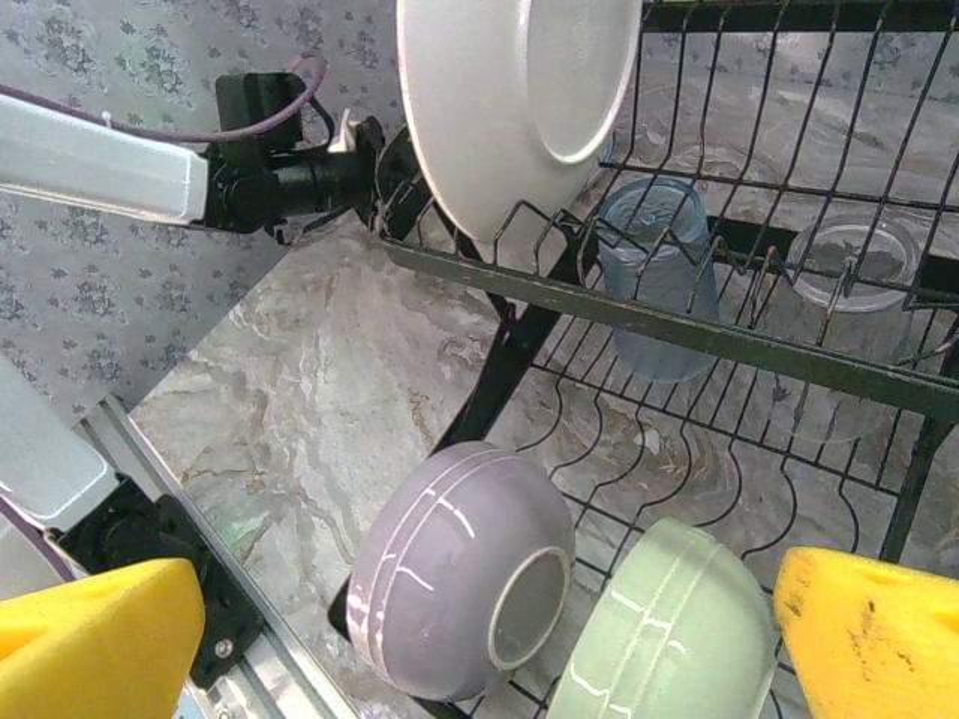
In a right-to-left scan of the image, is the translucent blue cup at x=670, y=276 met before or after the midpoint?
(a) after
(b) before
b
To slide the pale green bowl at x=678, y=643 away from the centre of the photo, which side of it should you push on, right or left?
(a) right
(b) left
b
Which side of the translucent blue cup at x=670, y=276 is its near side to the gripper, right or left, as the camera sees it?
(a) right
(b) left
b
